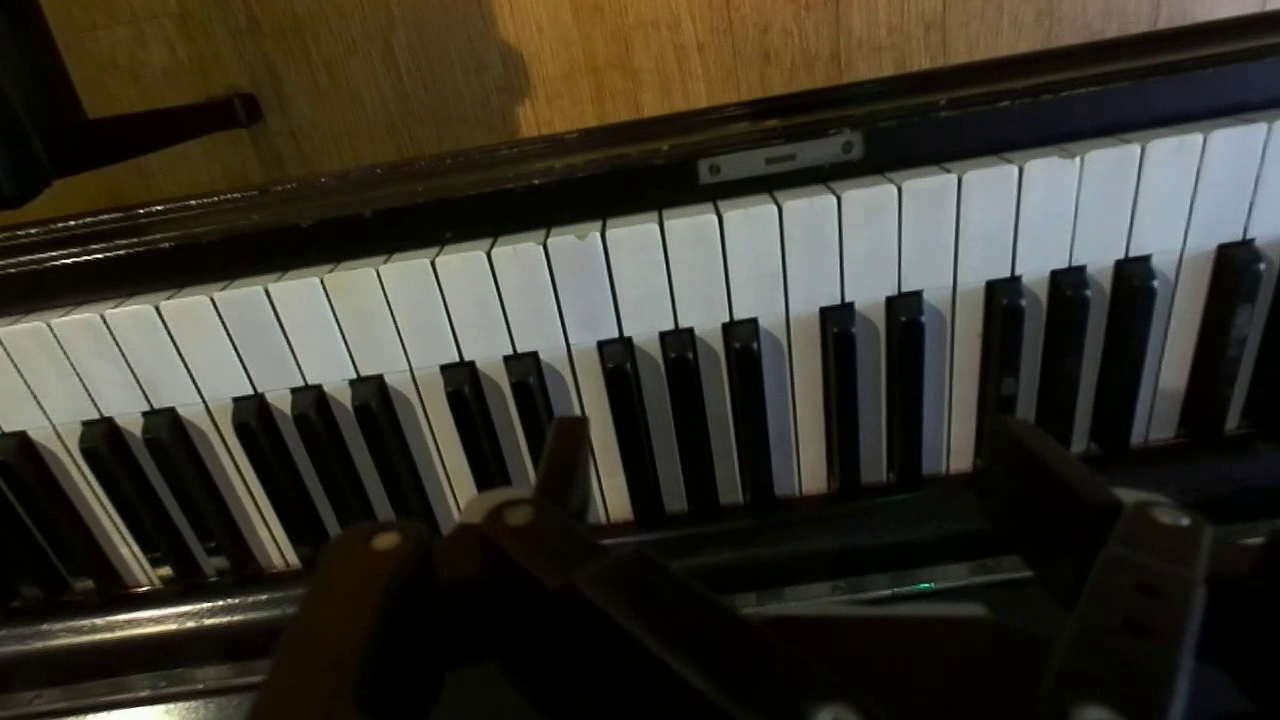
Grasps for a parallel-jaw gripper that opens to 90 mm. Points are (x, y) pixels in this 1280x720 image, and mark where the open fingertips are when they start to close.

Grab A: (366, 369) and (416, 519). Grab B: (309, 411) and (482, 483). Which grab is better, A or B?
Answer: A

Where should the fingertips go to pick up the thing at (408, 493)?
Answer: [[350, 370], [420, 521]]

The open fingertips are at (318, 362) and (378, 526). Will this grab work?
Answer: No

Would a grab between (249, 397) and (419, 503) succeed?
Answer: No

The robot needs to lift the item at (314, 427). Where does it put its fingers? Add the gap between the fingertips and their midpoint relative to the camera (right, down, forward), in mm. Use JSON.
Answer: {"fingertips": [[290, 367], [365, 528]], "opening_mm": 89, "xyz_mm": [-143, 42, 336]}

